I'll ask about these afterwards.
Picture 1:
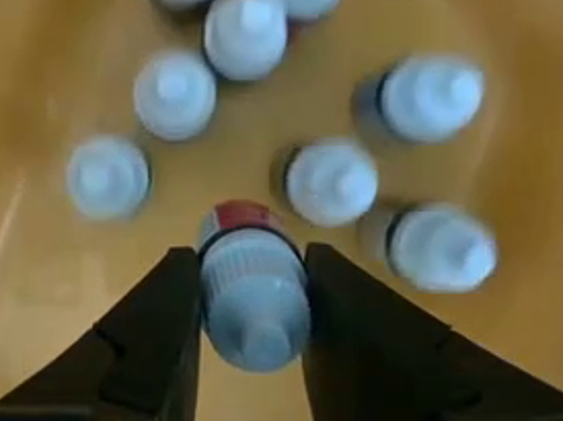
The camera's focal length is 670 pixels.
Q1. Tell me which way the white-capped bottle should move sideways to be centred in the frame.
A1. Right

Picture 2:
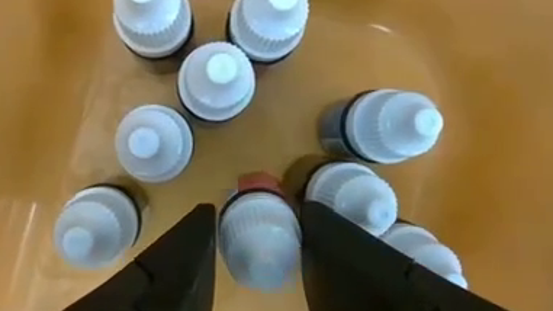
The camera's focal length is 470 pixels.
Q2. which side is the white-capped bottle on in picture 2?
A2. Right

